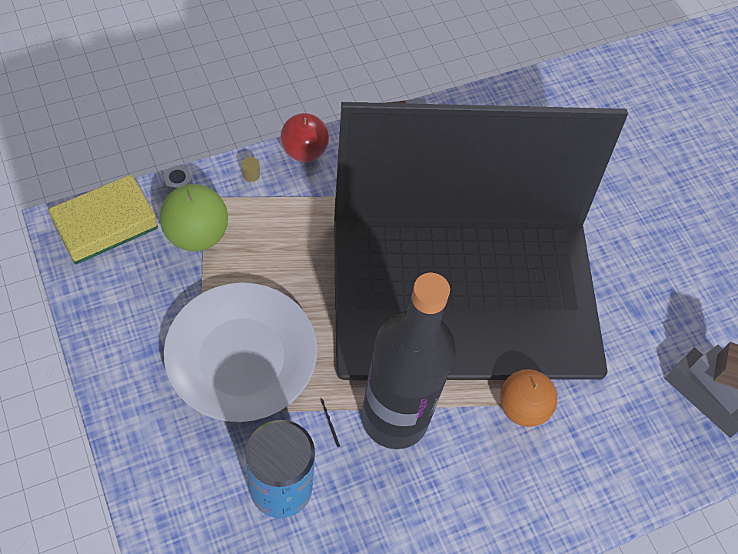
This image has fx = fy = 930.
How wide is the sponge at pixel (x=103, y=218), for grasping purposes? Reply in plain English. -> The sponge at pixel (x=103, y=218) measures 7.4 cm across.
how long the sponge at pixel (x=103, y=218) in real life
Reply in plain English. -> Based on the photo, the length of the sponge at pixel (x=103, y=218) is estimated at 10.7 cm.
How wide should I open the fingers to get around the plate at pixel (x=240, y=352)? Reply in plain English. -> The real-world width of the plate at pixel (x=240, y=352) is close to 16.7 cm.
